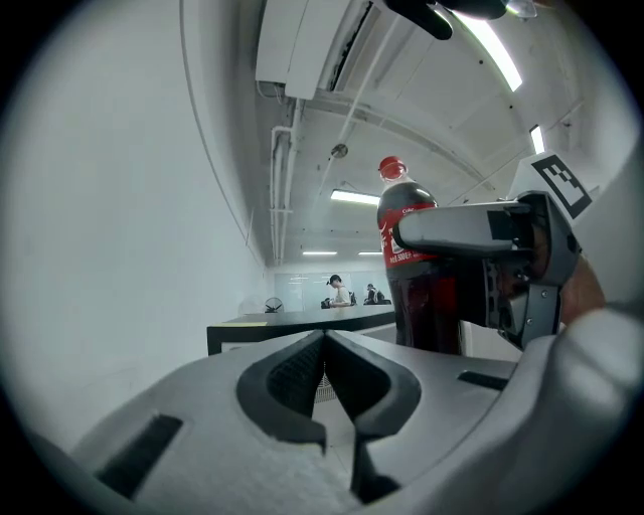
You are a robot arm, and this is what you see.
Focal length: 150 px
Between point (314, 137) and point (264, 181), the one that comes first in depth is point (314, 137).
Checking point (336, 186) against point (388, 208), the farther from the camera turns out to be point (336, 186).
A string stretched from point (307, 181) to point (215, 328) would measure 3.35 metres.
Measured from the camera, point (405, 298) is 0.11 metres away.
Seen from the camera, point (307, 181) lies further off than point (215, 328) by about 2.88 metres.
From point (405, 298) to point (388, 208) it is 0.08 metres.
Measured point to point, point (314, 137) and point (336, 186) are 1.32 metres apart.
